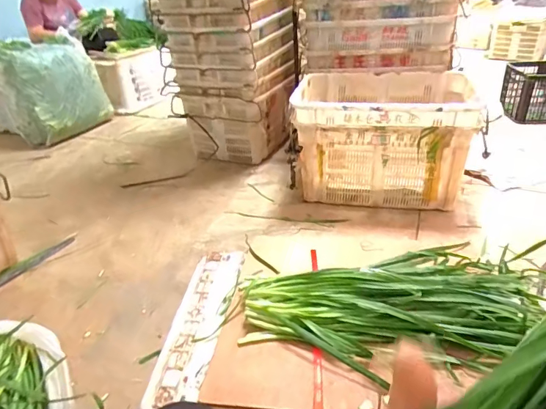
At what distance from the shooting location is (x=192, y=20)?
1812 mm

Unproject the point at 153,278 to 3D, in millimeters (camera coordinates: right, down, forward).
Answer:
(-402, 251, 1382)

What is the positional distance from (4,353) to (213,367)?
1.163ft

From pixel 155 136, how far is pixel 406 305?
2125 millimetres

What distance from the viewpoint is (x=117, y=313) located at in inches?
49.90

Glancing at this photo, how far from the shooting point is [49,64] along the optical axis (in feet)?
7.777

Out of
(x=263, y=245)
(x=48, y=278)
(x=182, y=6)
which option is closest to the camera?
(x=263, y=245)

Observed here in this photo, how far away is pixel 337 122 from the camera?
1513mm

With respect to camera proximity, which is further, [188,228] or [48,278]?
[188,228]

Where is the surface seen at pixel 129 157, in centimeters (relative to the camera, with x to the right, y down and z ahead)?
(-81.7, -26.5, 233.4)

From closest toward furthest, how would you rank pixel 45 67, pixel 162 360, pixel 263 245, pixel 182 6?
pixel 162 360, pixel 263 245, pixel 182 6, pixel 45 67

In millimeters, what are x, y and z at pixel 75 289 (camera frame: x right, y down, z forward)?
(-648, 278, 1343)

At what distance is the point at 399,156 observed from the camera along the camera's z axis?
60.54 inches

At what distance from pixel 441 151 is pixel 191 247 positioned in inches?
38.57

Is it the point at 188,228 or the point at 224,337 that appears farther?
the point at 188,228

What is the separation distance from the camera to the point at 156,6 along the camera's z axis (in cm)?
191.8

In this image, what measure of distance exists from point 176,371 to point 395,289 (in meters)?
0.365

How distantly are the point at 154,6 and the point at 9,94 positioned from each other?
1.019m

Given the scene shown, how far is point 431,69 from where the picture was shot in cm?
185.3

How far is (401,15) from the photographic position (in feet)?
5.832

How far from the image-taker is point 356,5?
70.55 inches

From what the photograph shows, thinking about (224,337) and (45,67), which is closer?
(224,337)

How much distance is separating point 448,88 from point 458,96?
0.062 meters
